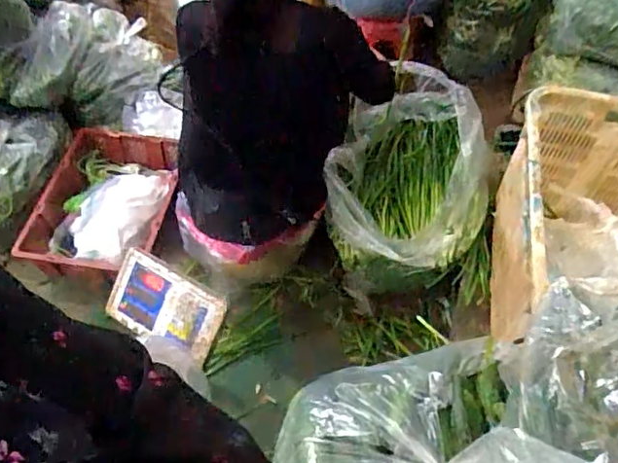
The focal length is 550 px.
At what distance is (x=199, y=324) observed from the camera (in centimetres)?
102.9

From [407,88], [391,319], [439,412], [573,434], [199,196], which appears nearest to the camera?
[573,434]

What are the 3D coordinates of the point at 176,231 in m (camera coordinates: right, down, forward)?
(-0.348, 0.001, 1.440)

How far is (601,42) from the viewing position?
157.5 centimetres

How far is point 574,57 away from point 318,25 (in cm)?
87.3

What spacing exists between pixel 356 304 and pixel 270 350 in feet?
0.845

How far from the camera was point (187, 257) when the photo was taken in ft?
4.662

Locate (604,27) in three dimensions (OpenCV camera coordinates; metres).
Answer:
(0.796, -0.549, 1.541)

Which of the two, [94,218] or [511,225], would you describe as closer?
[511,225]

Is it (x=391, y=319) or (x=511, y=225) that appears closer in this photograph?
(x=511, y=225)

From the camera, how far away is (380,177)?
1487mm

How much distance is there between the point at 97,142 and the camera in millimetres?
1606

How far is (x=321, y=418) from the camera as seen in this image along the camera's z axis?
78.1 centimetres

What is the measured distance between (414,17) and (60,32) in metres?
1.176

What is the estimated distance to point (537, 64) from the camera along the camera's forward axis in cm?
173.4

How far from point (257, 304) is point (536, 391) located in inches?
39.49

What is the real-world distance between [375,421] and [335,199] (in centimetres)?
65.1

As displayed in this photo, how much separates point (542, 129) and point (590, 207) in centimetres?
23.2

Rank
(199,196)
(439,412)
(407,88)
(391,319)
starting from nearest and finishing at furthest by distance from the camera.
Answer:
(439,412), (199,196), (391,319), (407,88)

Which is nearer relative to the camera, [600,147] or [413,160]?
[600,147]

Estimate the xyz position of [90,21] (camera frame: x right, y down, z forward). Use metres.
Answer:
(-0.694, -0.668, 1.731)

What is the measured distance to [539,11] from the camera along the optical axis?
193.9 centimetres

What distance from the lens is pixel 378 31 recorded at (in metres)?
2.031
